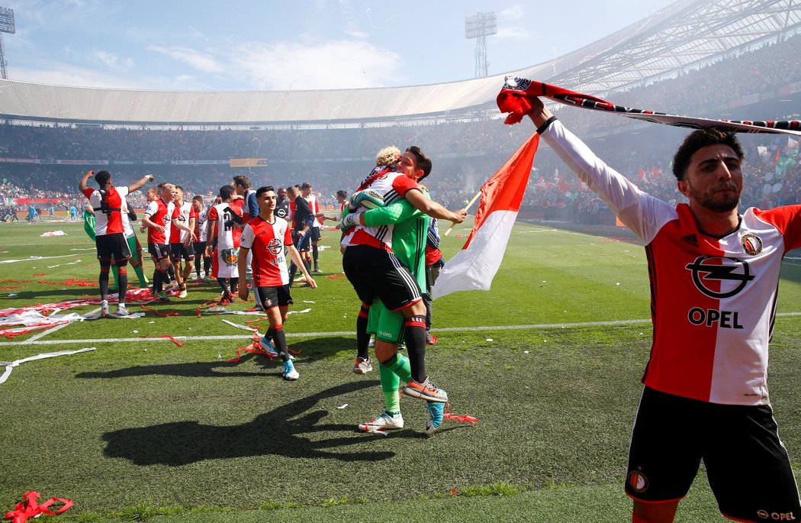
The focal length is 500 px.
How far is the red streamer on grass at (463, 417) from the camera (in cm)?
410.2
